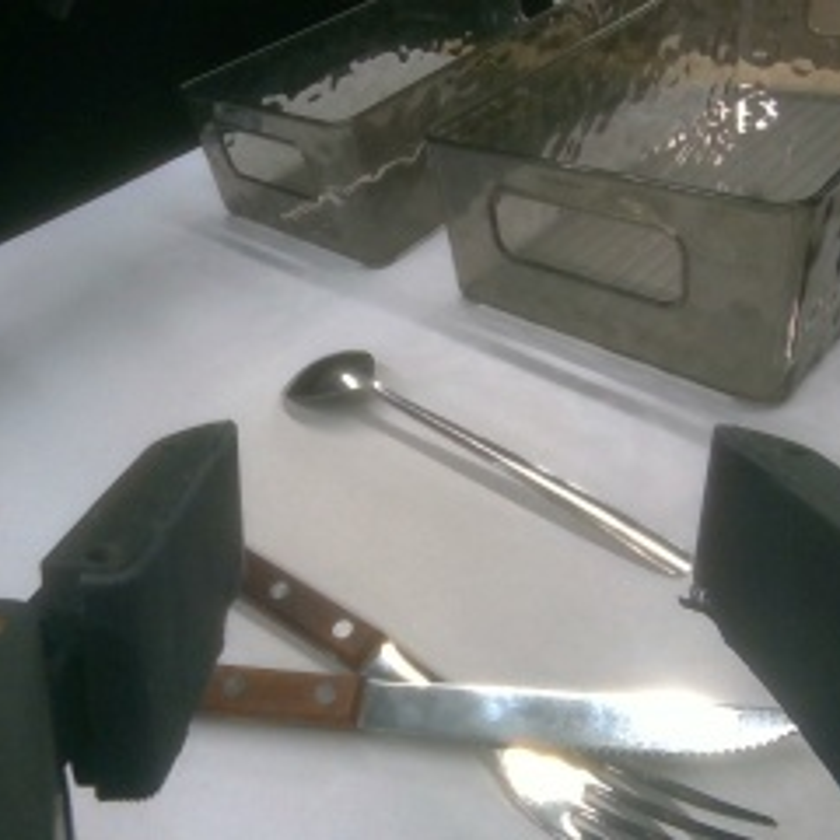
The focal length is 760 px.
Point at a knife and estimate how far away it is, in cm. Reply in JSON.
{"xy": [498, 715], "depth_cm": 19.2}
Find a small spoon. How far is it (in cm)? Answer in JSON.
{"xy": [337, 379], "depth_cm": 31.9}
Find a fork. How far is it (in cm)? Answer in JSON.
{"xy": [586, 796], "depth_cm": 17.8}
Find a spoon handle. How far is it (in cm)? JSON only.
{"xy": [635, 537], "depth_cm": 23.2}
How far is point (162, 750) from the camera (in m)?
0.07
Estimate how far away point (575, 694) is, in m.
0.19
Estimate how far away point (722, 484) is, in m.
0.10
